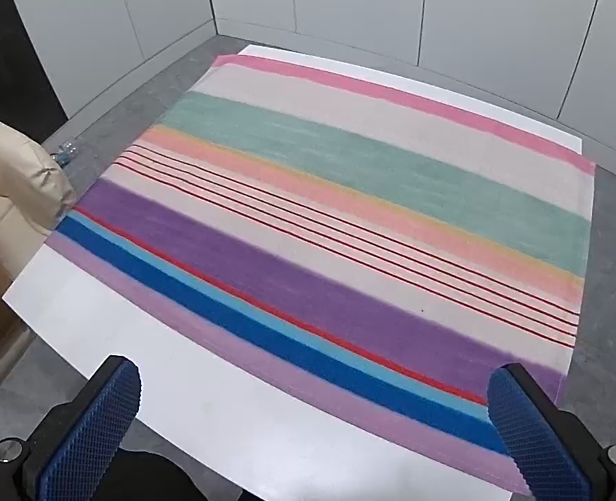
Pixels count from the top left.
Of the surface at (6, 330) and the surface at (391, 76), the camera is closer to the surface at (6, 330).
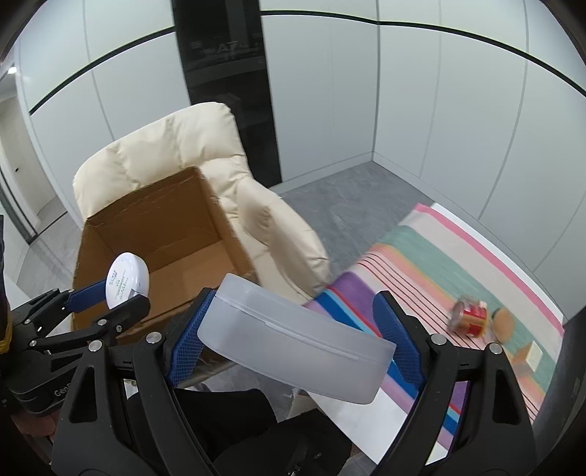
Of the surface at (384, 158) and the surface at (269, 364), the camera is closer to the surface at (269, 364).
